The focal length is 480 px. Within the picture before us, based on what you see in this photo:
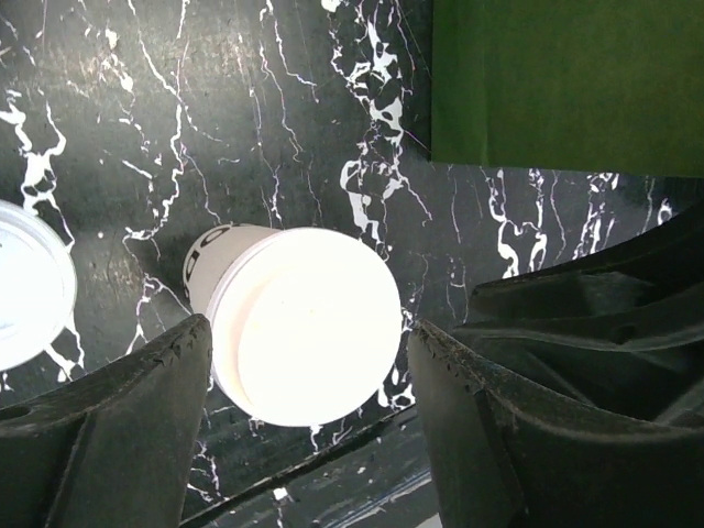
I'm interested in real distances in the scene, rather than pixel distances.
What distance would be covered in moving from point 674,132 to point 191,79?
0.240 metres

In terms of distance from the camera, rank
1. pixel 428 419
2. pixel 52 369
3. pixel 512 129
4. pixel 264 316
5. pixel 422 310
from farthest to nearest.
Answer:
pixel 422 310
pixel 512 129
pixel 52 369
pixel 264 316
pixel 428 419

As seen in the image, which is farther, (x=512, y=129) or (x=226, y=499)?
(x=226, y=499)

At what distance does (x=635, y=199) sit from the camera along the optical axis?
53.0 centimetres

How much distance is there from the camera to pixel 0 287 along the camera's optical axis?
0.215m

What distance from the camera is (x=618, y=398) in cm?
18.1

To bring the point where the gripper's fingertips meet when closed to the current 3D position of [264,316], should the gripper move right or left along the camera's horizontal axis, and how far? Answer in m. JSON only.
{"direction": "left", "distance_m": 0.020}

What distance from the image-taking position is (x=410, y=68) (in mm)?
335

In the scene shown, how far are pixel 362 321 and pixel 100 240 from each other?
153mm

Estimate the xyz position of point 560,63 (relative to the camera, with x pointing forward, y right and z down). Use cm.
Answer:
(25.8, 10.9, -10.6)

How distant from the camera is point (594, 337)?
0.172 metres

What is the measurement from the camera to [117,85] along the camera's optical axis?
9.36 inches

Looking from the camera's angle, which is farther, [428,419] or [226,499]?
[226,499]

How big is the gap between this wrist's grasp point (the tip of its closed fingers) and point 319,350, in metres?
0.052

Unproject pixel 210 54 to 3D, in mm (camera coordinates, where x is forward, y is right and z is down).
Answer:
(260, -79, -117)

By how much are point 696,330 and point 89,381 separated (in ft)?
0.517

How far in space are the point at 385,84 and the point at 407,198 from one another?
0.272 ft

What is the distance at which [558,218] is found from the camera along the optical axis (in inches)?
18.27

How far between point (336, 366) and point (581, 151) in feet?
0.576

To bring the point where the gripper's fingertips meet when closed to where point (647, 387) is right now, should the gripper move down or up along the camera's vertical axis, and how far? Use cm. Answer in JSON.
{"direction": "down", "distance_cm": 2.4}

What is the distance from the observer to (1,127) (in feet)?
0.703

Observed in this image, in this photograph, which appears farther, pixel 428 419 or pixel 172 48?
pixel 172 48

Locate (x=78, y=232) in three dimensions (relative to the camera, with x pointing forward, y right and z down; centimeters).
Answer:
(24.3, -14.6, -1.7)

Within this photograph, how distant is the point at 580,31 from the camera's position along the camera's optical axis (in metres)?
0.245

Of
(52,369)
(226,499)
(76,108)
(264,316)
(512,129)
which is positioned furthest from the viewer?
(226,499)

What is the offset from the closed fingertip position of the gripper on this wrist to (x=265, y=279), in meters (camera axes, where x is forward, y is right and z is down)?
(0.029, -0.019, -0.013)

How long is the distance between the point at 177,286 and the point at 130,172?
0.235 ft
